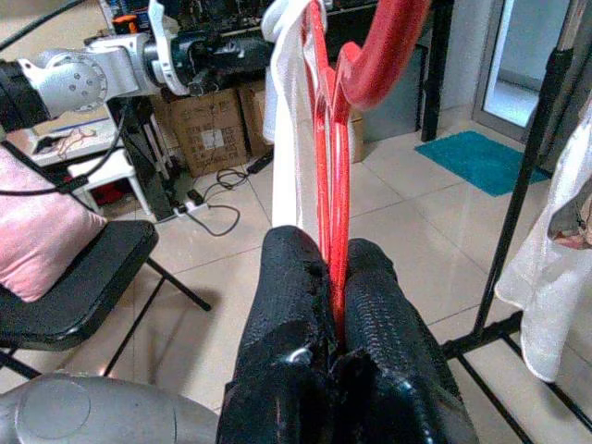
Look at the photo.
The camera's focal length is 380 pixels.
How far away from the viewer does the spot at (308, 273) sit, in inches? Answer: 2.8 in
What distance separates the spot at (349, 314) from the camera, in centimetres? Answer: 6.7 cm
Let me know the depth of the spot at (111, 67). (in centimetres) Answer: 35.7 cm
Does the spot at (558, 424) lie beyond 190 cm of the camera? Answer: no
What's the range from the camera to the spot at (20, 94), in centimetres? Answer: 32.7 cm
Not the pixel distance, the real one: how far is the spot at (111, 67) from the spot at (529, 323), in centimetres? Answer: 77.4 cm
